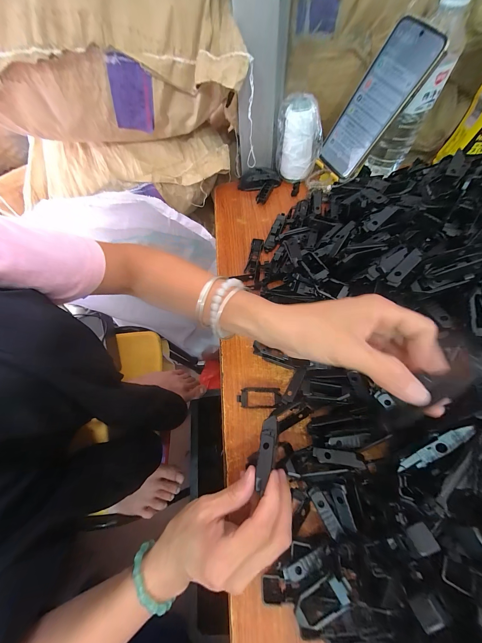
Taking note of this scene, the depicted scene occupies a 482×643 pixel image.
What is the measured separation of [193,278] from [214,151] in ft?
1.089

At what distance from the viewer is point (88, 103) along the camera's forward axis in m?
0.337

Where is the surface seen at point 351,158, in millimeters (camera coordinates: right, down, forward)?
(173, -256, 368)

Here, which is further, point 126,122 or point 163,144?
point 163,144

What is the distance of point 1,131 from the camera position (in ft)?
2.247

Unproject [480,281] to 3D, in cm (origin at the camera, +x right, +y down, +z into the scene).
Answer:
(21.2, -3.5, 20.7)

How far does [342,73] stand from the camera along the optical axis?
15.26 inches

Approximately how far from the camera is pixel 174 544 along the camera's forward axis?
0.627 feet

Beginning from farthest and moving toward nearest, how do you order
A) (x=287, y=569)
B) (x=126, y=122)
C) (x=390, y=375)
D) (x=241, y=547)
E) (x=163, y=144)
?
(x=163, y=144), (x=126, y=122), (x=287, y=569), (x=241, y=547), (x=390, y=375)

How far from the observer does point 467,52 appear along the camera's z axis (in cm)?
40.6

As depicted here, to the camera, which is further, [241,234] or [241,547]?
[241,234]

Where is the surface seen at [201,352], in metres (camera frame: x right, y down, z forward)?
(-0.135, 0.105, 0.798)

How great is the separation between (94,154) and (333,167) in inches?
17.64

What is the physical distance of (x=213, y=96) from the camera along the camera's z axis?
0.348m

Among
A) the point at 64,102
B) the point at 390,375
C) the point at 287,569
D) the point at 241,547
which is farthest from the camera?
the point at 64,102

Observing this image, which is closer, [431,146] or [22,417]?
[22,417]

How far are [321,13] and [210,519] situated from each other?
638mm

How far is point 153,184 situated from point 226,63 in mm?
233

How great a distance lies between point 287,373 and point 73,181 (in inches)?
21.61

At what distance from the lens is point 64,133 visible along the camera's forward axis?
0.372m

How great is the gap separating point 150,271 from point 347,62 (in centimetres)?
47.1

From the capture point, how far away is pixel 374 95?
0.329m

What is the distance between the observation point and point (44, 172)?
1.541 ft
